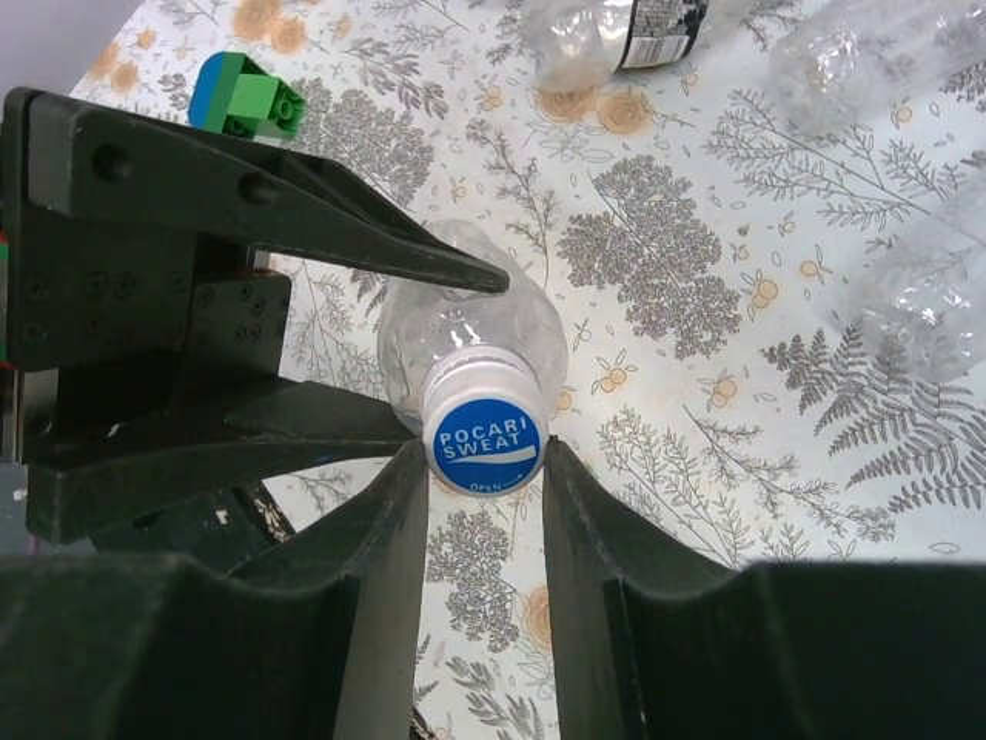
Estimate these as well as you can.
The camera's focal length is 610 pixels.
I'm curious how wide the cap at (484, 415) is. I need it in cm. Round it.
About 3 cm, judging by the image.

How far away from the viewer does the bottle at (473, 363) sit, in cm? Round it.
It's 14 cm away.

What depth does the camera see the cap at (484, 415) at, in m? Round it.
Estimated at 0.14 m.

